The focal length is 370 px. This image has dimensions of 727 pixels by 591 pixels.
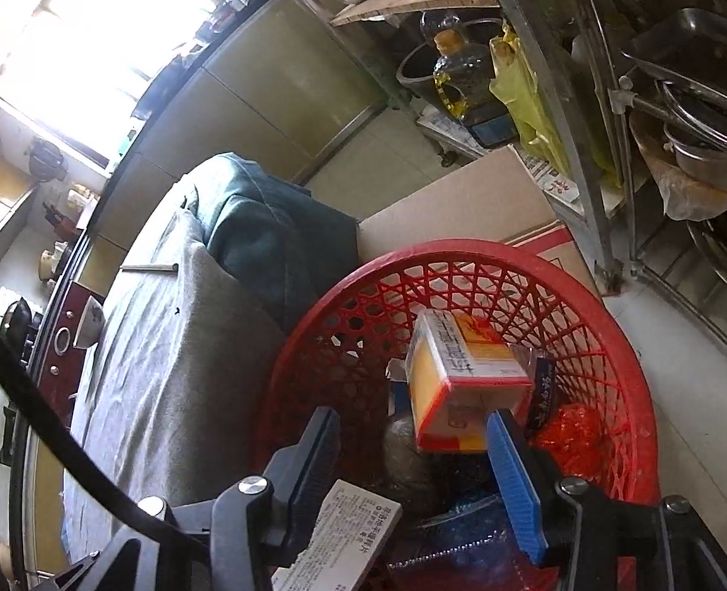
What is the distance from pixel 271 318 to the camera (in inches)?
10.38

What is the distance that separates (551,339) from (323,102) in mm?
1486

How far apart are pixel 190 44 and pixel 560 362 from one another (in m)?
1.861

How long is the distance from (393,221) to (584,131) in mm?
263

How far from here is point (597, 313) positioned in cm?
13.3

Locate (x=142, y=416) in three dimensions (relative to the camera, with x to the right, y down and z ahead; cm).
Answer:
(-20.2, 10.3, 27.3)

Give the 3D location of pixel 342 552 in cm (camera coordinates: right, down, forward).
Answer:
(-1.7, 14.4, 17.0)

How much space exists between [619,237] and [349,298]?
0.548m

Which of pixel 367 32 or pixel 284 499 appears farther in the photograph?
pixel 367 32

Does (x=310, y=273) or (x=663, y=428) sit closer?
(x=310, y=273)

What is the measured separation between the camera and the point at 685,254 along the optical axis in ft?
1.565

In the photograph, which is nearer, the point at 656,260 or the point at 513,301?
the point at 513,301

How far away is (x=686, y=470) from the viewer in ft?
1.206

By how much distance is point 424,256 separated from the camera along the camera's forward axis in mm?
213

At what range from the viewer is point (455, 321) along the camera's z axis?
0.218 m

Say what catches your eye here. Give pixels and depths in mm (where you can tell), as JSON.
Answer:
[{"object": "red mesh basket", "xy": [463, 252]}, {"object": "white printed carton", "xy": [339, 554], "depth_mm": 169}]

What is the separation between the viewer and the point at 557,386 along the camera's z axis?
0.201 metres

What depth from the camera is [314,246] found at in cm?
36.7
